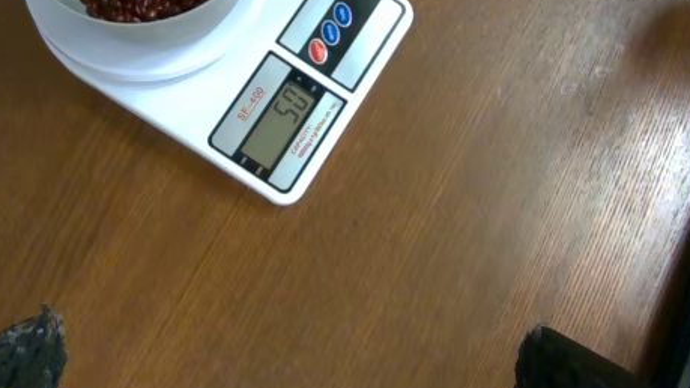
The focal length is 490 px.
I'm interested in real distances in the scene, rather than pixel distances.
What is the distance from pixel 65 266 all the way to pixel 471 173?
0.819ft

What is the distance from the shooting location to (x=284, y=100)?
0.284 meters

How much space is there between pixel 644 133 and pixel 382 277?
194 millimetres

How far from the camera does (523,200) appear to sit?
31.1 centimetres

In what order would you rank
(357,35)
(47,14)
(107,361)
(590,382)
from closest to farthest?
(590,382)
(47,14)
(107,361)
(357,35)

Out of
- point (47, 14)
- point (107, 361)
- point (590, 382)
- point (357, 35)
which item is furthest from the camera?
point (357, 35)

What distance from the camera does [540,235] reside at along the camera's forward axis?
0.308 metres

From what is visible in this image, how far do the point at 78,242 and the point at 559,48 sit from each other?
32.8 centimetres

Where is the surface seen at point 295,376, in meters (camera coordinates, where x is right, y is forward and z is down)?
(-0.029, 0.277, 0.103)

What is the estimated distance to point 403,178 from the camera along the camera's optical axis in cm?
30.4

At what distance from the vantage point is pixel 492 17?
330 mm

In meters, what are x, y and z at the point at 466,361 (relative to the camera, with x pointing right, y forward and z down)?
(0.069, 0.290, 0.096)

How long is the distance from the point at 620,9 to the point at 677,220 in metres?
0.143

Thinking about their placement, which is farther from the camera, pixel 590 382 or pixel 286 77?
pixel 286 77

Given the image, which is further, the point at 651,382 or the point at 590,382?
the point at 651,382

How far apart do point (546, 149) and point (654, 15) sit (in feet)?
0.415

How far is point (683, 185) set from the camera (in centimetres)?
32.4

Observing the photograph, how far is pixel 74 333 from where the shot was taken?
0.874 feet

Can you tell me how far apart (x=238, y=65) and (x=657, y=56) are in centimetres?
27.6

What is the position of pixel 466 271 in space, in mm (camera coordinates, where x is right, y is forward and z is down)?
(71, 299, 46)

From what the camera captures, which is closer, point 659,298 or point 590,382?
point 590,382

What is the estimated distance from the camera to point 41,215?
0.901ft

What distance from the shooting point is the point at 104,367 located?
0.870 feet
